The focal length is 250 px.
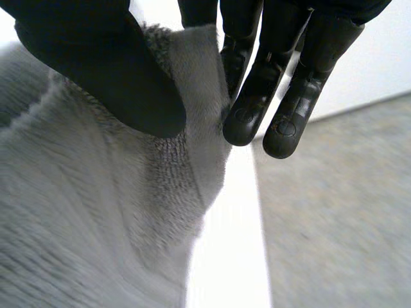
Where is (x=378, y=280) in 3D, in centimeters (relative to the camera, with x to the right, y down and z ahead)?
(34.5, 25.4, 49.3)

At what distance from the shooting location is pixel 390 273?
49.2cm

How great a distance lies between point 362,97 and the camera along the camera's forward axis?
2.478 ft

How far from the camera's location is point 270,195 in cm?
71.7

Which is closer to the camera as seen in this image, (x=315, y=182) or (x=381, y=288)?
(x=381, y=288)

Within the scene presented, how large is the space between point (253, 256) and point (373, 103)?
598mm

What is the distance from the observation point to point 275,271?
1.928 ft

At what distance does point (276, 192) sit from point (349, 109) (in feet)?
1.174

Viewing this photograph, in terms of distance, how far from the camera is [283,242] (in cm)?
62.1

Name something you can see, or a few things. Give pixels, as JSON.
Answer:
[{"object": "towel", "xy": [82, 211]}]

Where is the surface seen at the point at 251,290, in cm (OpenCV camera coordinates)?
(8.4, 24.3, 43.9)

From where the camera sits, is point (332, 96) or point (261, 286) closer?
point (261, 286)

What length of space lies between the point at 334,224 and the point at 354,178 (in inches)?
5.38

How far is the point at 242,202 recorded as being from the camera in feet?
1.789

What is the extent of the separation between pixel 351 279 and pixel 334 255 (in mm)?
53

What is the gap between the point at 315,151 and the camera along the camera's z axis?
74.1 cm

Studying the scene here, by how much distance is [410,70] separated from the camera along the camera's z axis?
26.97 inches

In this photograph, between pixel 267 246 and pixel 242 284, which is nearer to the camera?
pixel 242 284
